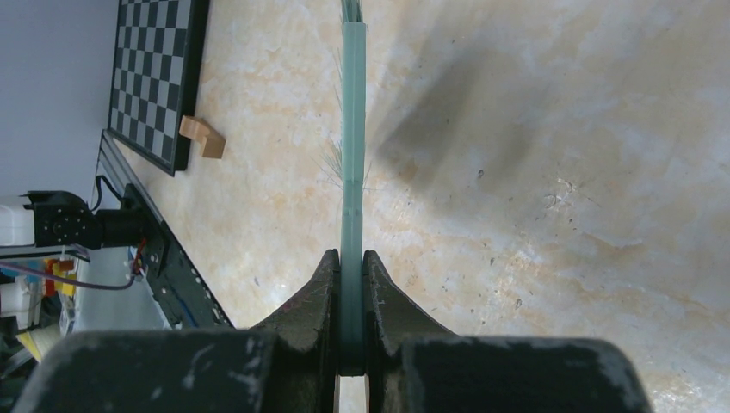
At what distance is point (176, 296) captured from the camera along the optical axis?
54.3cm

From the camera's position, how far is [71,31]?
647mm

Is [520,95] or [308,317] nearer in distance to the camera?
[308,317]

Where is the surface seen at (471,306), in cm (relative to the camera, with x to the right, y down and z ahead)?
(7.1, 6.5, 24.7)

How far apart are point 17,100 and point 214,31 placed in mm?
471

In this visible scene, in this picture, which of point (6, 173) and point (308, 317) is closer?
point (308, 317)

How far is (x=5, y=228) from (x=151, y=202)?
18.2cm

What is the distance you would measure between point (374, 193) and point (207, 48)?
0.34m

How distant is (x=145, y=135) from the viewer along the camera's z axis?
1.860 feet

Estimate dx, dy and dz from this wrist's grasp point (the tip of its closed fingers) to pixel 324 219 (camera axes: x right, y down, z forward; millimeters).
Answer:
(-33, -11, 190)

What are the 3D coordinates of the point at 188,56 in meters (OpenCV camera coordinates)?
(-0.228, -0.197, 0.476)

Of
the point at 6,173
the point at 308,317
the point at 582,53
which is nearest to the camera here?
the point at 308,317

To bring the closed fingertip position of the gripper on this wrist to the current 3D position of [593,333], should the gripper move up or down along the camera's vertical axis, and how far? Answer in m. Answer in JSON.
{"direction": "down", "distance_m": 0.047}

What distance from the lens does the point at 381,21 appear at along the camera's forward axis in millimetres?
293

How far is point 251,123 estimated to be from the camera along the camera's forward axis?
41.6cm

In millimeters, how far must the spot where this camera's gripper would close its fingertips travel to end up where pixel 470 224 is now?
123

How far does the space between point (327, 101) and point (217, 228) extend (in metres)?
0.24

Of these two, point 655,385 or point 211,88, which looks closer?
point 655,385

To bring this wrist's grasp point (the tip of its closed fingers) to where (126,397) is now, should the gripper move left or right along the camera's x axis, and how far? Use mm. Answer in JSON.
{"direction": "left", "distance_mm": 16}

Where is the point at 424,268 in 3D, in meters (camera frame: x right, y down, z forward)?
(0.043, 0.043, 0.270)

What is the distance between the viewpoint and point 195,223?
0.51m

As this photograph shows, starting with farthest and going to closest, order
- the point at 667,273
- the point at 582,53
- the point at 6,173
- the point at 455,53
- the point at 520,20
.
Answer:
1. the point at 6,173
2. the point at 455,53
3. the point at 520,20
4. the point at 582,53
5. the point at 667,273

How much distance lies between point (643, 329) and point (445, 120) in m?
0.17

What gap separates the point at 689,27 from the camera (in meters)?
0.17

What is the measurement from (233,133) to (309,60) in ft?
0.48

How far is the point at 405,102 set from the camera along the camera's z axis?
280 millimetres

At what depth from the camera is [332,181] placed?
0.33 m
